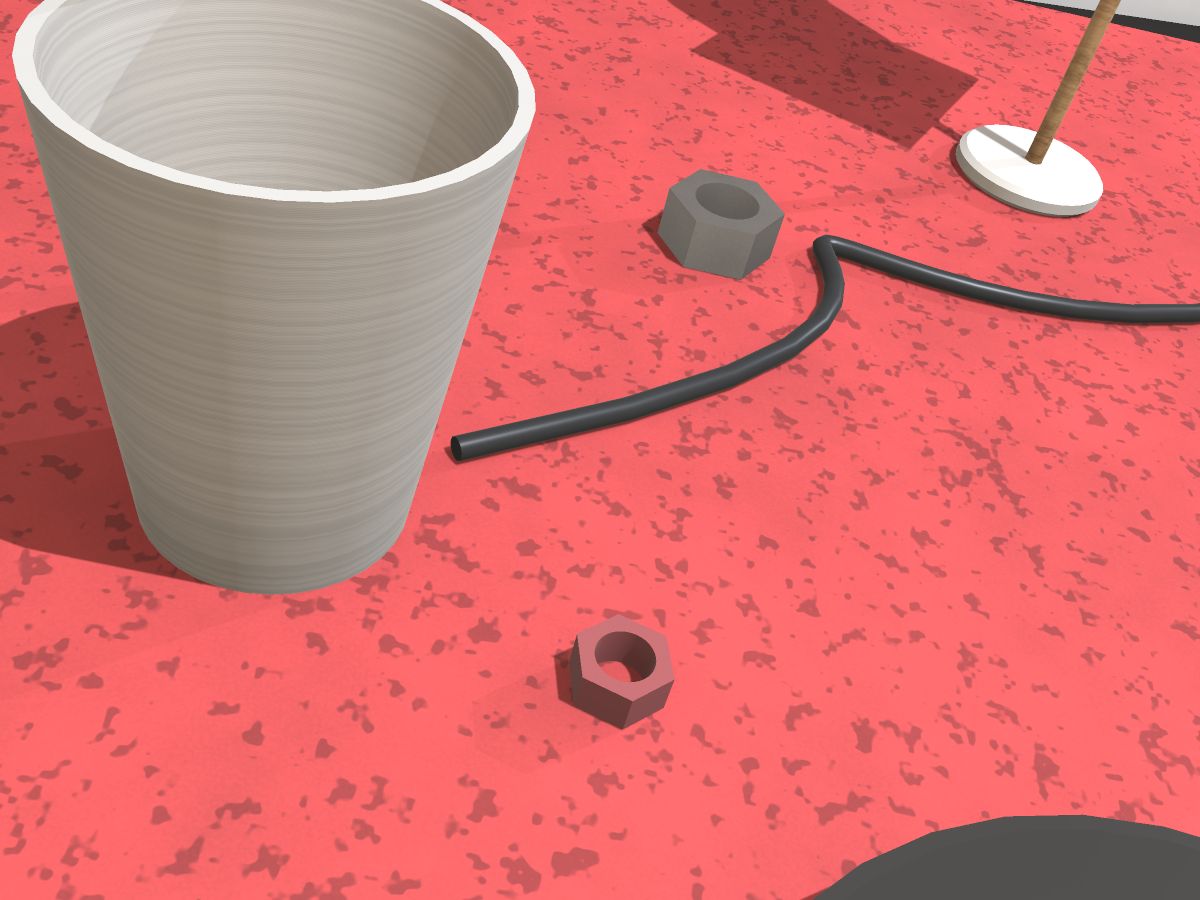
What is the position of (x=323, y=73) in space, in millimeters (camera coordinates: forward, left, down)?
(255, 57, -77)

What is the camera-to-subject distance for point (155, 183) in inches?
7.19

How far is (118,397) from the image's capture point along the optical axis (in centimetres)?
23.1

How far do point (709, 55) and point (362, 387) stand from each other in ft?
1.081

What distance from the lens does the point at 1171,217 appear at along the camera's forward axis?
1.560 ft

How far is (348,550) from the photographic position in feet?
0.853

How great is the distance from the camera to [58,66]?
0.214 m

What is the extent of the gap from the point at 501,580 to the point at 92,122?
0.125 m

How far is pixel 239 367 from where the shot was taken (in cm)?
20.9

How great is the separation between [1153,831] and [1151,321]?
0.745ft

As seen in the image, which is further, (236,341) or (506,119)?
(506,119)

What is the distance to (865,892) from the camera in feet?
0.691

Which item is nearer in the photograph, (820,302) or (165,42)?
(165,42)

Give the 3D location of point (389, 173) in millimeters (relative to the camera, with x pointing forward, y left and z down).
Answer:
(263, 45, -59)

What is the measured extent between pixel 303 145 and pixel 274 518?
0.081 meters

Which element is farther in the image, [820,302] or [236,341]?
[820,302]

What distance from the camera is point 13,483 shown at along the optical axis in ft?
0.888
